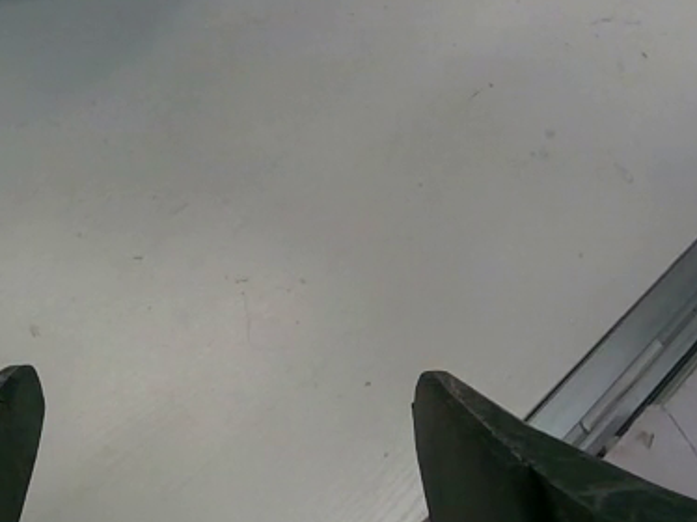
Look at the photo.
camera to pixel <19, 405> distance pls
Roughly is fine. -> 129 millimetres
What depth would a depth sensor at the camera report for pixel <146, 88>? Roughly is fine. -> 421 millimetres
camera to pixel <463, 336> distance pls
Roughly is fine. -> 411 millimetres
